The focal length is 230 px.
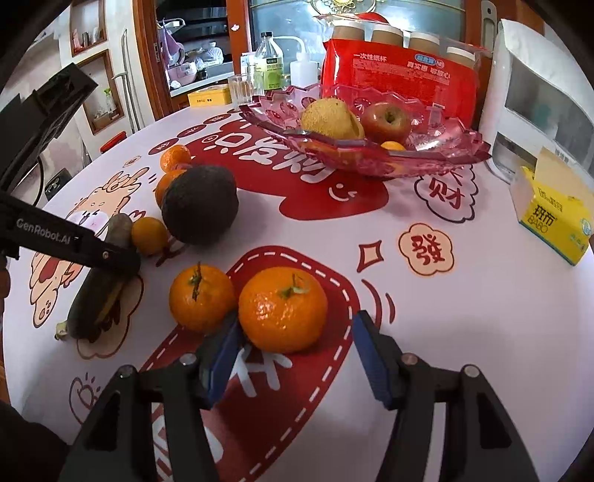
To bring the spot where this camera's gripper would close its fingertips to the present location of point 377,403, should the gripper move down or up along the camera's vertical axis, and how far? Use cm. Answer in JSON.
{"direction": "down", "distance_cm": 4.1}

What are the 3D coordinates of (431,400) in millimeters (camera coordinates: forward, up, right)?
(51, -46, 42)

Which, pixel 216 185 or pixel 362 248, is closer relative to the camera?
pixel 216 185

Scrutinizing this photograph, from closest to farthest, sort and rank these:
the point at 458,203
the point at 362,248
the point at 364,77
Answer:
the point at 362,248 < the point at 458,203 < the point at 364,77

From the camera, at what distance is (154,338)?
0.120m

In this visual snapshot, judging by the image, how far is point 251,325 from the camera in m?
0.100

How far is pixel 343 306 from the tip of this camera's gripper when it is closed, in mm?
27

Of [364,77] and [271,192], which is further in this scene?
[364,77]

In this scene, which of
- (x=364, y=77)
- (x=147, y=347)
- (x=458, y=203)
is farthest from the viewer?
(x=364, y=77)

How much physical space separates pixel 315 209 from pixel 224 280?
0.103 meters

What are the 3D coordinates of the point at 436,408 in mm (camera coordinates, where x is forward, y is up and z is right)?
(87, -86, 78)

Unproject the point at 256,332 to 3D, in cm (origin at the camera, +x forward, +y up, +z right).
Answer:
(10.0, -3.6, -1.9)

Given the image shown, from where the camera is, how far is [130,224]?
161mm

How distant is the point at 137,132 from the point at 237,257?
631mm

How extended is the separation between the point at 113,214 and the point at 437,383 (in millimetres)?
332

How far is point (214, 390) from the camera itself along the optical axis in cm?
6.6

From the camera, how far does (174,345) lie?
118 millimetres

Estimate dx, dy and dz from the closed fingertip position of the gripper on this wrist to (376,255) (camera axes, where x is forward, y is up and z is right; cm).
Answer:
(2.7, 3.6, 5.5)

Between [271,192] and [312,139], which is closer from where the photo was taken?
[312,139]

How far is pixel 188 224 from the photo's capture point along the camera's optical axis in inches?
5.21

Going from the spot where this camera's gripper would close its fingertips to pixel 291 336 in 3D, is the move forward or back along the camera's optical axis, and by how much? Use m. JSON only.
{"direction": "back", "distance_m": 0.030}

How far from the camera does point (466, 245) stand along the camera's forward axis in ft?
0.522

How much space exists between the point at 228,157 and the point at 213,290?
215 mm

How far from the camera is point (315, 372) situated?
0.358 ft

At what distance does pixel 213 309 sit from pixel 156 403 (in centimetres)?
7.5

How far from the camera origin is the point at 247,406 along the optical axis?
97mm

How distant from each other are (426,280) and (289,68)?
0.597 m
